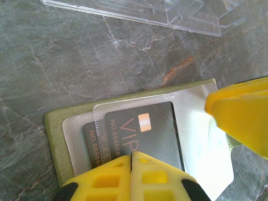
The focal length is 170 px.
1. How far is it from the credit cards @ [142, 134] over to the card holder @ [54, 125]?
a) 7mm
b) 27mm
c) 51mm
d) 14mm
c)
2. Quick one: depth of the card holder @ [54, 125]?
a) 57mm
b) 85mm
b)
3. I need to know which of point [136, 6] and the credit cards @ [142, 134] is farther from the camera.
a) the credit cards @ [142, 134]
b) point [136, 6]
b)
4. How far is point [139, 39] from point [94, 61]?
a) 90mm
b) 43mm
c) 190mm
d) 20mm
b)
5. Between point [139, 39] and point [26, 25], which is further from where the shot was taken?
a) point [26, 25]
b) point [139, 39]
b)
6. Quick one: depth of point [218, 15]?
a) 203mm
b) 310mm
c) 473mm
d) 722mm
a)
